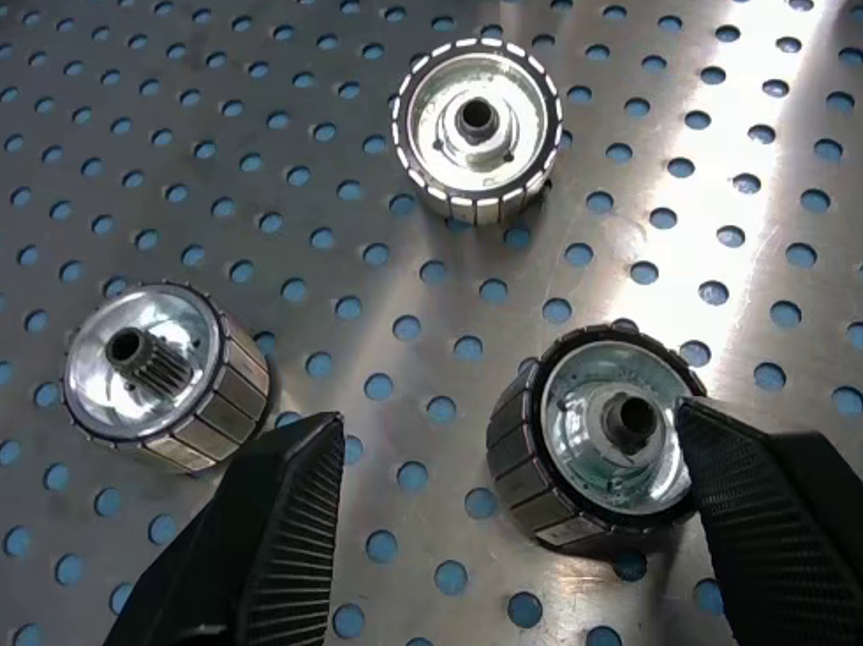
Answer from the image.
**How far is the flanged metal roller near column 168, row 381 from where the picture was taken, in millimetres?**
The flanged metal roller near column 168, row 381 sits about 144 mm away.

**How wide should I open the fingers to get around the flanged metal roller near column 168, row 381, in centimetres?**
4.4 cm wide.

